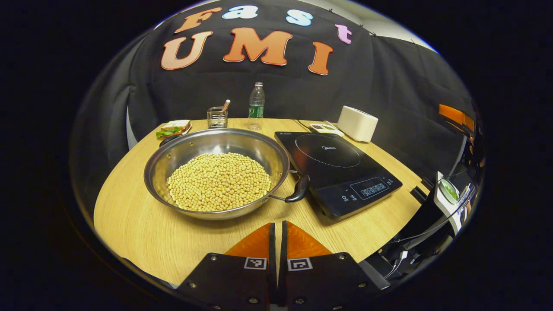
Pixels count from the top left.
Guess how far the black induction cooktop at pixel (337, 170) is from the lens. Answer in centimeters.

It's roughly 28.1 centimeters from the lens.

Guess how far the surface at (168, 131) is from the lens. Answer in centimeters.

It's roughly 40.4 centimeters from the lens.

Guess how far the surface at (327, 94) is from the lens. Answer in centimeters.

It's roughly 79.1 centimeters from the lens.

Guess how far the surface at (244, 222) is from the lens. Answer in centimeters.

It's roughly 19.3 centimeters from the lens.

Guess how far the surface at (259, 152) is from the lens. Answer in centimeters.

It's roughly 31.6 centimeters from the lens.

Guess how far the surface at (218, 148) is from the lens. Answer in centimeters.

It's roughly 32.5 centimeters from the lens.

